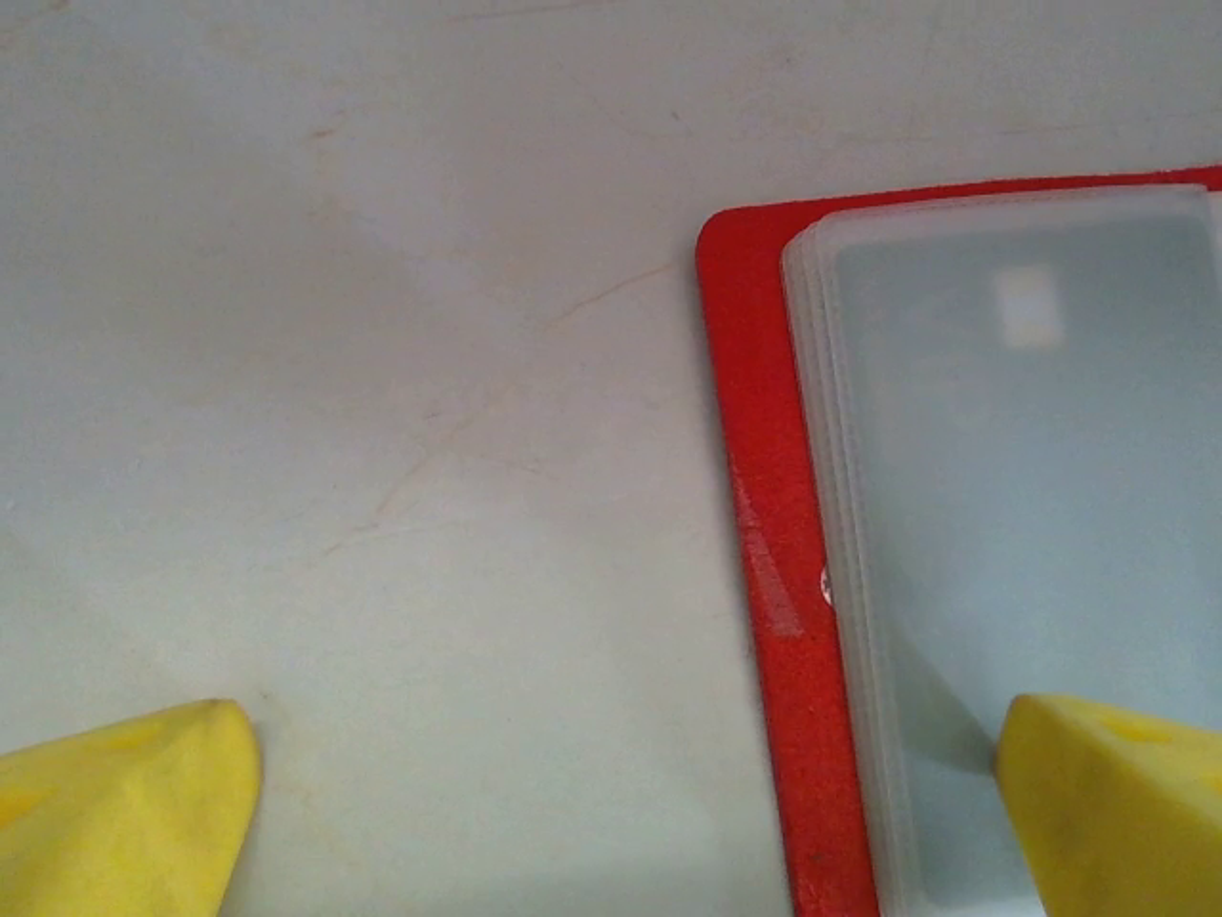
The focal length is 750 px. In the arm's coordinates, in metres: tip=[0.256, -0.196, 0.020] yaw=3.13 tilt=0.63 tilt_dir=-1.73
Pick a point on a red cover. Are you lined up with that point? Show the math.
Red cover: pixel (739, 243)
Where the gripper would land if lowered vertically: (619, 727)
Gap right in the image ~ 0.018 m
Gap up in the image ~ 0.067 m
Image right, in the arm's axes = (cos(yaw), sin(yaw)) = (cos(3.13), sin(3.13)) = (-1.000, 0.012)
Image up, in the arm's axes = (-sin(yaw), cos(yaw)) = (-0.012, -1.000)
Move = gap right * image right + gap up * image up = 0.018 * (-1.000, 0.012) + 0.067 * (-0.012, -1.000) = (-0.019, -0.067) m
Goal = tip + move = (0.256, -0.196) + (-0.019, -0.067) = (0.237, -0.263) m
Distance to move = sqrt((-0.019)**2 + (-0.067)**2) = 0.070 m
Lined up (within 0.02 m)? 0.070 >= 0.02, so no
